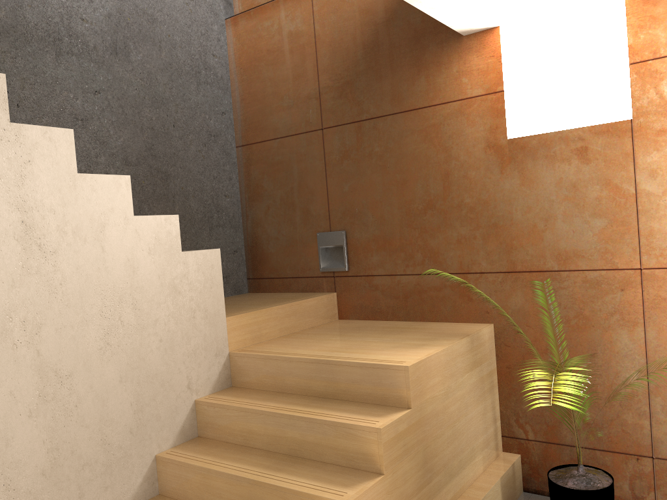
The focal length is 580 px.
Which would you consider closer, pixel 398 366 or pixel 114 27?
pixel 398 366

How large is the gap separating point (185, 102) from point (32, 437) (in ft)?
7.90

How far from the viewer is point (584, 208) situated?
2890 mm

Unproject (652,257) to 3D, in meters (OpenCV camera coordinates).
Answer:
(1.51, 0.04, 2.73)

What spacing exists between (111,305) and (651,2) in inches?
109

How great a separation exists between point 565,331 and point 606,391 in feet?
1.14

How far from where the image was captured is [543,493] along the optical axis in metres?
3.11

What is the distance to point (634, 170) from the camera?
9.02ft

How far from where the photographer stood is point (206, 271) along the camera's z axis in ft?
9.52

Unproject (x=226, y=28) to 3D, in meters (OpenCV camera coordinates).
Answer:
(-0.78, -1.62, 4.21)

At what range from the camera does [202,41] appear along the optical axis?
4026 millimetres

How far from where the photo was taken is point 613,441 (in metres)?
2.89

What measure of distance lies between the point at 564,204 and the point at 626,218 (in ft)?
0.98

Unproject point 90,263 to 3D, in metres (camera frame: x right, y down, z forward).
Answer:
(-1.01, 0.06, 2.39)

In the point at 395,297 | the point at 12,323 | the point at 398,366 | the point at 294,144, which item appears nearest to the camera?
the point at 12,323

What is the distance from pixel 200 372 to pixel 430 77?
206cm

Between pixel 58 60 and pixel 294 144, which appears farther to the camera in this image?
pixel 294 144

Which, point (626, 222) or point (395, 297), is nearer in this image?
point (626, 222)

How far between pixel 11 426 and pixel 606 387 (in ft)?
8.72

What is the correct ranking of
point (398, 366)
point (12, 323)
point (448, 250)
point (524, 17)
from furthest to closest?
1. point (448, 250)
2. point (524, 17)
3. point (398, 366)
4. point (12, 323)

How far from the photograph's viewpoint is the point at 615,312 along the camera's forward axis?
2.84 m

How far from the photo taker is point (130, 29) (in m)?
3.55

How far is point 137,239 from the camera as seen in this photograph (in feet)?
8.46
